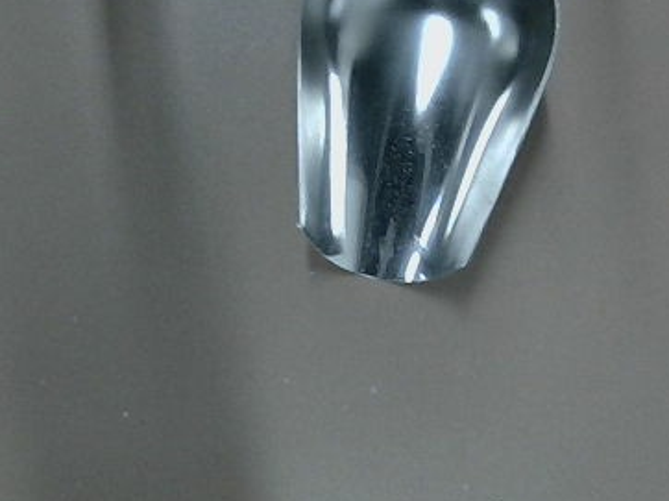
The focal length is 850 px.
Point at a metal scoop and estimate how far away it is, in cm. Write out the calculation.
Position in the image: (416, 128)
Endpoints: (300, 45), (553, 51)
Size in the image = sqrt((553 - 300)**2 + (51 - 45)**2) = 253 px
True size ~ 9.6 cm
Distance = focal length * true size / size in the image = 850 * 9.6 / 253 = 32.3 cm
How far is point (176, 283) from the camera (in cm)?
35.0
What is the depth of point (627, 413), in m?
0.35
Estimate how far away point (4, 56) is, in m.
0.35
